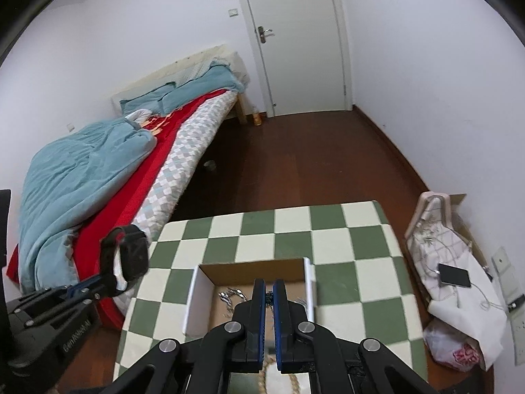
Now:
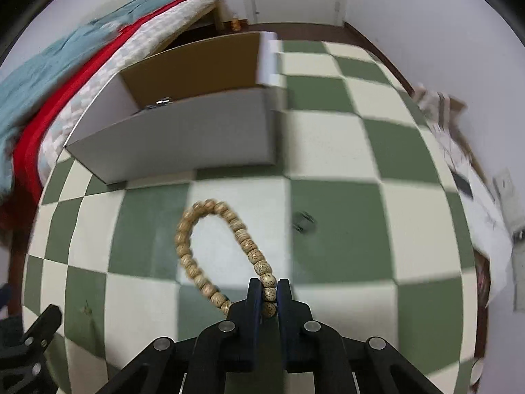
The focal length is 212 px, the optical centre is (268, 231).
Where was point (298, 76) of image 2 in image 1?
[324, 265]
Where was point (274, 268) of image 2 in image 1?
out of view
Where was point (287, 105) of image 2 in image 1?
[317, 299]
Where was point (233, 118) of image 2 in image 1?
hidden
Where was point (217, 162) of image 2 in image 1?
hidden
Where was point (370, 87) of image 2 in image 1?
[373, 263]
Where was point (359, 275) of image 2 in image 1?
out of view
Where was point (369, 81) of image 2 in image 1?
[373, 258]
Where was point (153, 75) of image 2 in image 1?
[226, 271]
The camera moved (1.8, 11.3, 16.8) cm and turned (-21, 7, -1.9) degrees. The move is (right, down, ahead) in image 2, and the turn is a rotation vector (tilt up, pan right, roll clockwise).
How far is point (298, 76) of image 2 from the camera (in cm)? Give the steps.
Same point in image 1: (324, 265)
Lens distortion: too large to triangulate
Depth by eye ≈ 20.2 cm
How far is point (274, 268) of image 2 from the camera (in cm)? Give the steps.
Same point in image 1: out of view, so can't triangulate
Depth by eye ≈ 13.2 cm
